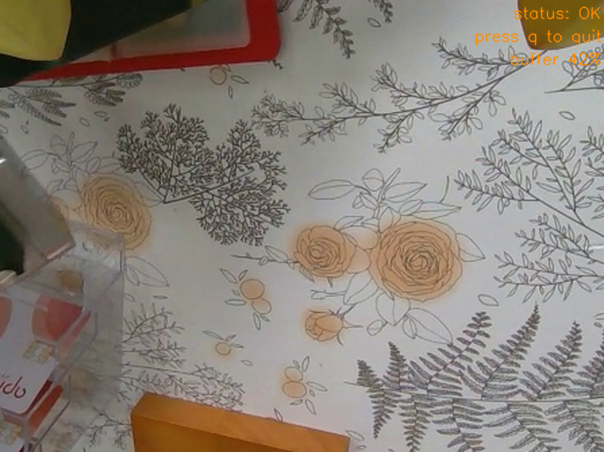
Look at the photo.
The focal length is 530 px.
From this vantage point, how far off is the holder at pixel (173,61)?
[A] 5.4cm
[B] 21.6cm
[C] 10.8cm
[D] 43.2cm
B
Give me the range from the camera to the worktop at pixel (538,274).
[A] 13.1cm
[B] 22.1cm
B
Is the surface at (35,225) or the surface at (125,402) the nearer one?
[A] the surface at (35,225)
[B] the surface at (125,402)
A
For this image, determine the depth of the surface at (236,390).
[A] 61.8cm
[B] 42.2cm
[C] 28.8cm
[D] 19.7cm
C
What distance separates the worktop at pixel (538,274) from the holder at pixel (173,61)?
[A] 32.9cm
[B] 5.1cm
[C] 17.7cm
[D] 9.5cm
C
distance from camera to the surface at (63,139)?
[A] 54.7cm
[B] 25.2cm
B
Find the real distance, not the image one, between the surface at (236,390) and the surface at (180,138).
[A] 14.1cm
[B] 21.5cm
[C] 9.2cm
A
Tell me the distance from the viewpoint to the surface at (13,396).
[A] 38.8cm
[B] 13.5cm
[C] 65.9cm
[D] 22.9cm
D
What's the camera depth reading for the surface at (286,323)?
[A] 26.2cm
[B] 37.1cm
A
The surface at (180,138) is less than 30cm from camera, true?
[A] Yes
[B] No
A
